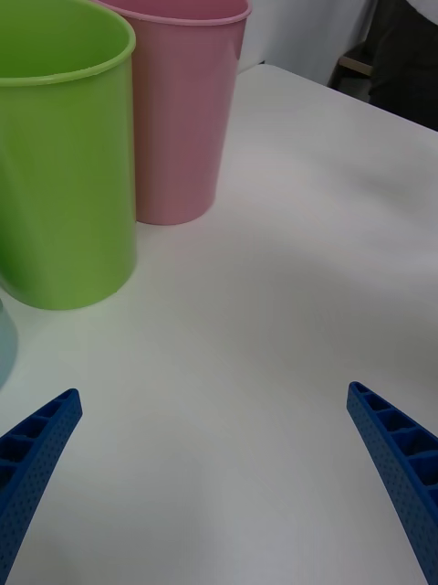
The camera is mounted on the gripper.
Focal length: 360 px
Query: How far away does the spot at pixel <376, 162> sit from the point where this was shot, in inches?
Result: 24.2
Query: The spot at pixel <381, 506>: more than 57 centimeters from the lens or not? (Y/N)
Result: N
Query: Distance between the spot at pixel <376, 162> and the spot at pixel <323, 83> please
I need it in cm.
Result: 85.2
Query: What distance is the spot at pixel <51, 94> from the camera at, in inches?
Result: 8.0
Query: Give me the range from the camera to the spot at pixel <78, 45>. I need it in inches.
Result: 11.9
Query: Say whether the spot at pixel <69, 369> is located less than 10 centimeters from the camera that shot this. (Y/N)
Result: N
